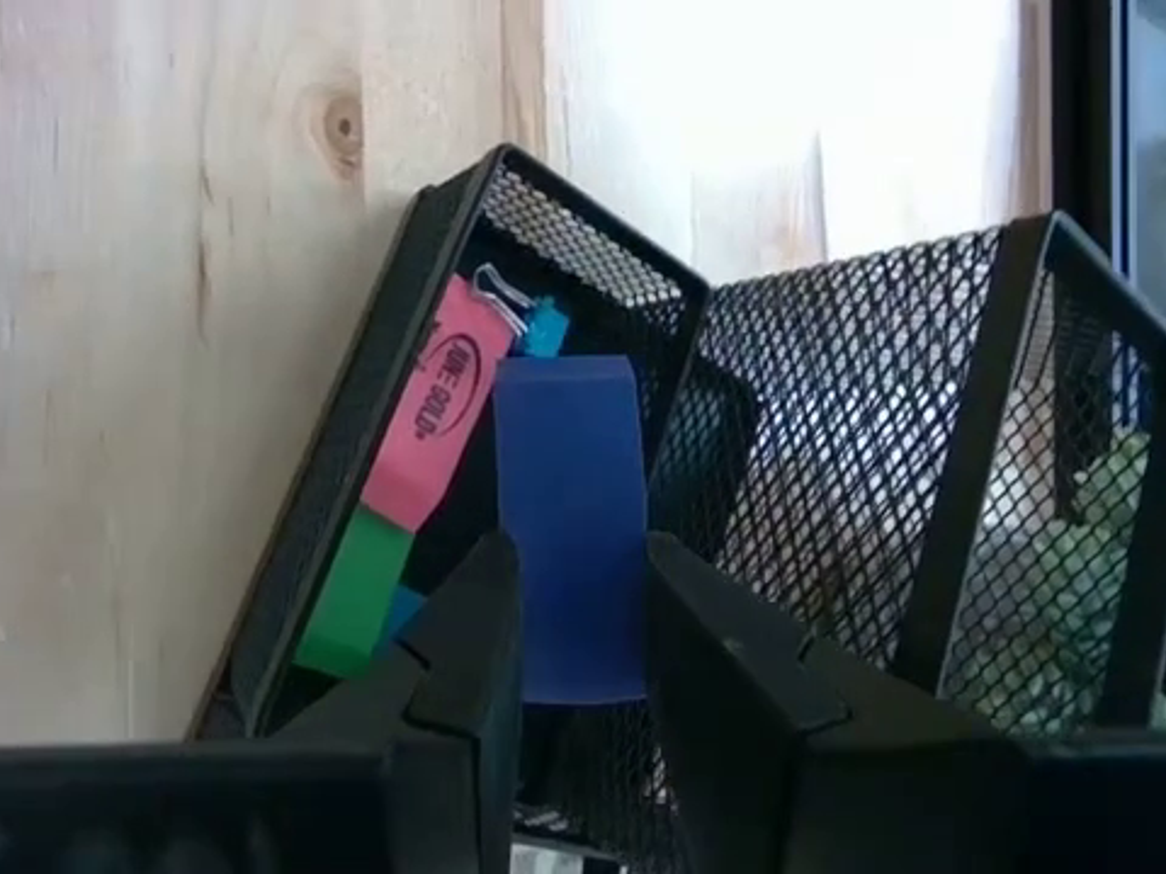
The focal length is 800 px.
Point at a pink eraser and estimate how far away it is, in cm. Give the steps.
Pixel: (467, 341)
Edge pixels: (392, 521), (484, 302)
Size in pixels = sqrt((484 - 392)^2 + (521 - 302)^2) = 238 px
True size: about 4.9 cm
Distance = focal length * true size / size in pixels = 800 * 4.9 / 238 = 16.5 cm
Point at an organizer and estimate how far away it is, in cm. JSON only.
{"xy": [926, 404], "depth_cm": 10.8}
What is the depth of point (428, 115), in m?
0.17
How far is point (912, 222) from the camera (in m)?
0.25
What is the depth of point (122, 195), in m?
0.14
